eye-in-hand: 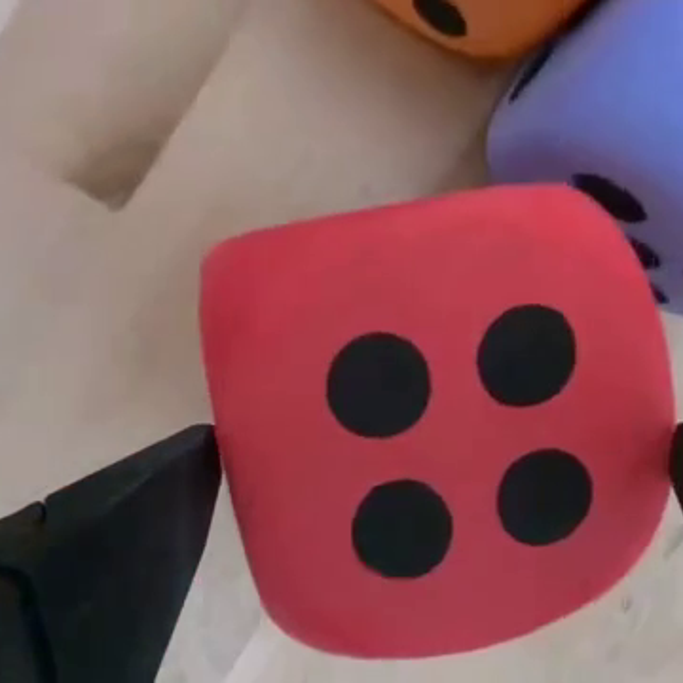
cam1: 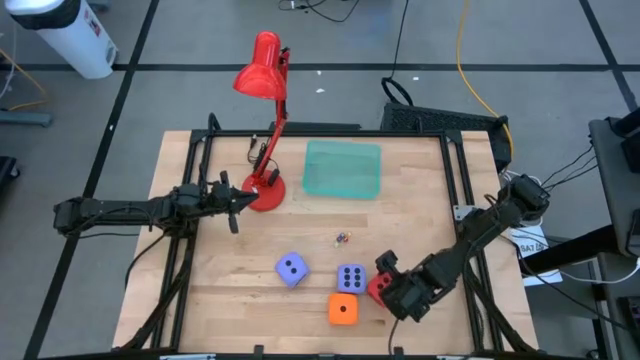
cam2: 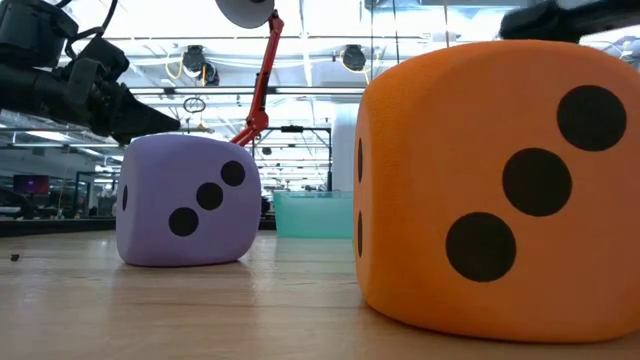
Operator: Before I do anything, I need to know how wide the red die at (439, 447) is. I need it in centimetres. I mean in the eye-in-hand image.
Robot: 7.8 centimetres.
